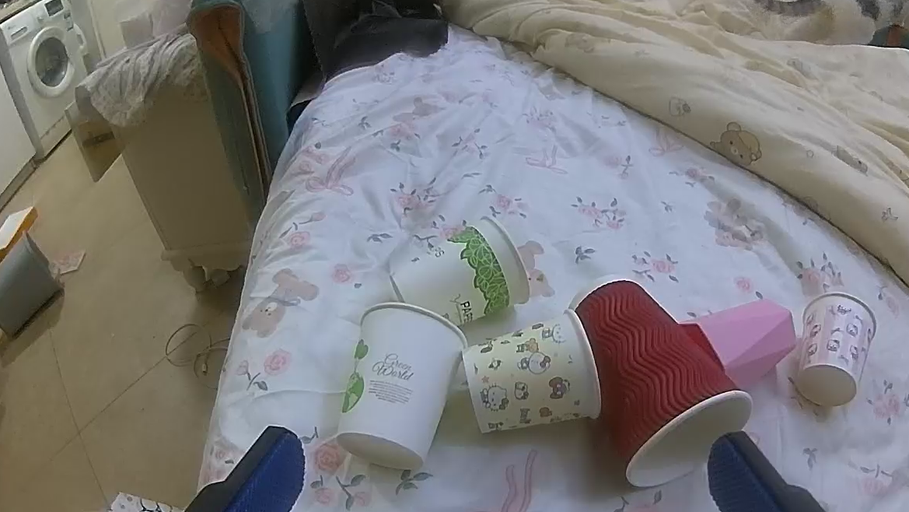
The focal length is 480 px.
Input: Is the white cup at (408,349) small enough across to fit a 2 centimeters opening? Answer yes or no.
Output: No
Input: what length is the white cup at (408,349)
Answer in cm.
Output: 9.3 centimeters
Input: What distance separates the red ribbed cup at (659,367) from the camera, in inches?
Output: 10.1 inches
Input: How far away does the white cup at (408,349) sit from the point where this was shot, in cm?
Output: 26.3 centimeters
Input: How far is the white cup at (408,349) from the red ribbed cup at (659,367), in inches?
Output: 5.5 inches
